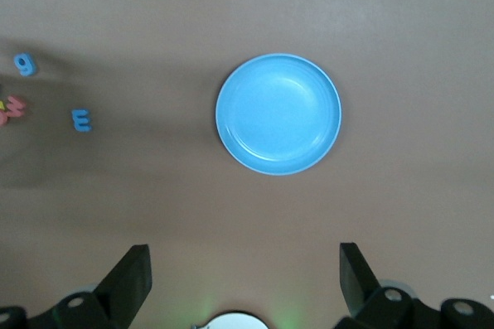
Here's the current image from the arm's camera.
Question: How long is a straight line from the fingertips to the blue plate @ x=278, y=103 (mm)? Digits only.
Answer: 370

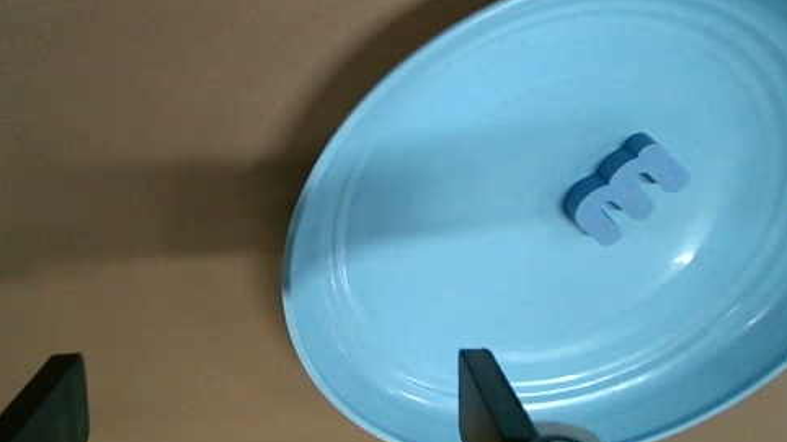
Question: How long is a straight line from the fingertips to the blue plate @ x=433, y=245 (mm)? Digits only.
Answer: 75

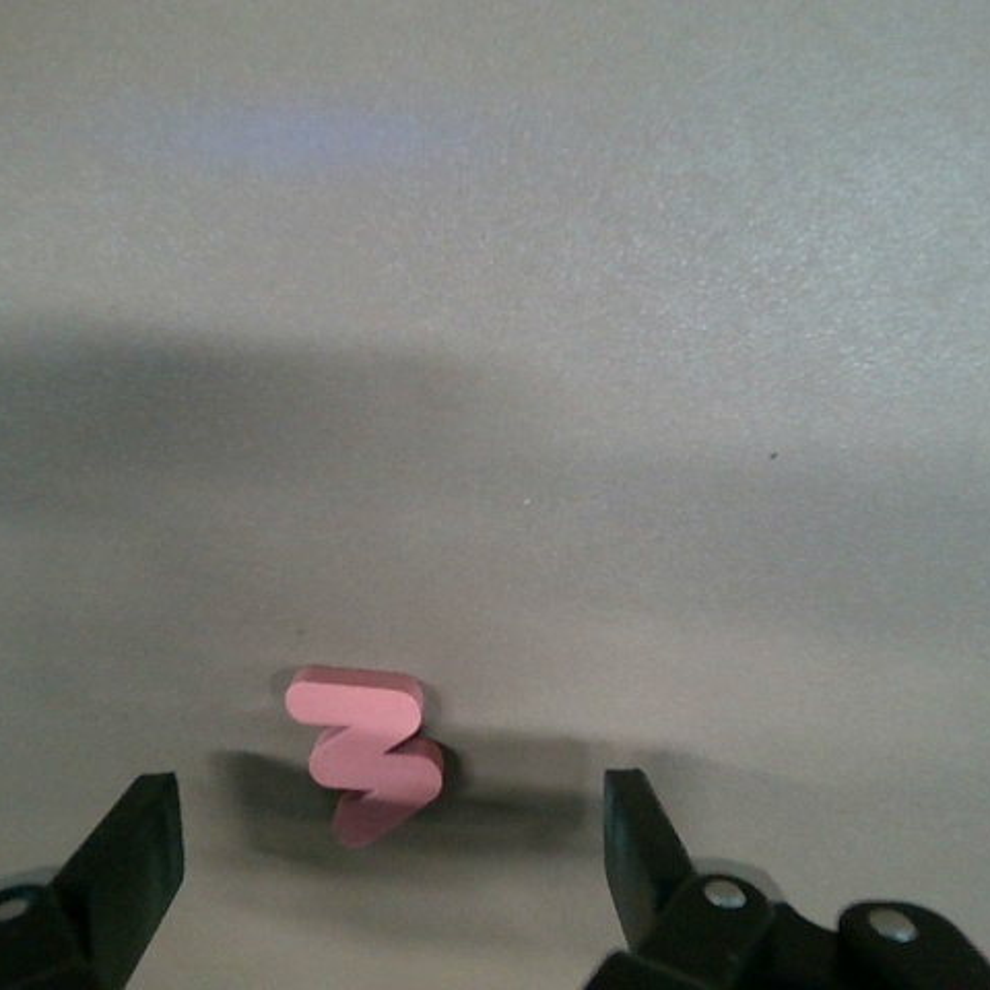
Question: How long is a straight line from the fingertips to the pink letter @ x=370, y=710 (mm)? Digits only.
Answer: 24

